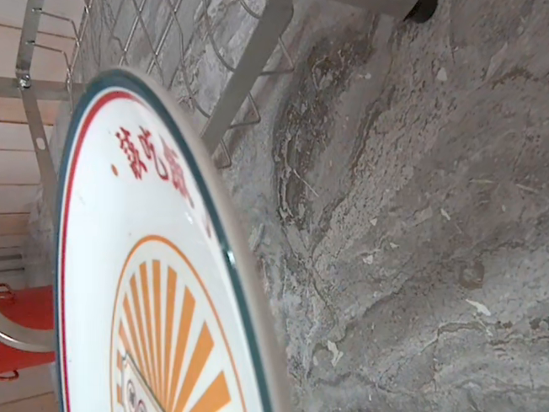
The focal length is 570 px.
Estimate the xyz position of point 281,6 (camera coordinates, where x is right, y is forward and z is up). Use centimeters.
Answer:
(0.3, 22.2, 7.1)

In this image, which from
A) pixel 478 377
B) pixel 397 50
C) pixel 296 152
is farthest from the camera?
pixel 296 152

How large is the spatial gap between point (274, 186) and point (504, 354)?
0.581 ft

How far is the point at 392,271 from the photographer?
0.938 feet

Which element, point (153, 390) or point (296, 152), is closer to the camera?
point (153, 390)

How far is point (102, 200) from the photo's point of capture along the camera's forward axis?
182 millimetres

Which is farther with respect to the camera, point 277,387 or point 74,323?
point 74,323

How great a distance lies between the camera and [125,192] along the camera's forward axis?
0.551 feet

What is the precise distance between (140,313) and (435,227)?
5.92 inches

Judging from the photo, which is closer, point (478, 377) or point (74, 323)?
point (74, 323)

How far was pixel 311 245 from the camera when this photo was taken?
0.337 metres

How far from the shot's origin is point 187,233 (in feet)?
0.454

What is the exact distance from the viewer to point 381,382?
29.4 centimetres

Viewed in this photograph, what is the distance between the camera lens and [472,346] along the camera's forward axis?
9.75 inches

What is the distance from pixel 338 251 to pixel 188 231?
0.619ft

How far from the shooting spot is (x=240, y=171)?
394 mm

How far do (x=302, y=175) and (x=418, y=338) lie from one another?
0.382ft

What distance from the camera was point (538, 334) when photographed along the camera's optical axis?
8.77 inches

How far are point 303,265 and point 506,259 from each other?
137mm

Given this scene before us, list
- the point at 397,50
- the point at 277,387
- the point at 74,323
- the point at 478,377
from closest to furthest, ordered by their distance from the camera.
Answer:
the point at 277,387
the point at 74,323
the point at 478,377
the point at 397,50

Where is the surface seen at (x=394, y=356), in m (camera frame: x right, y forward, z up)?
(0.062, 0.286, -0.074)

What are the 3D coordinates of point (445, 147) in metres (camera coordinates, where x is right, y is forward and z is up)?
(0.079, 0.257, 0.024)
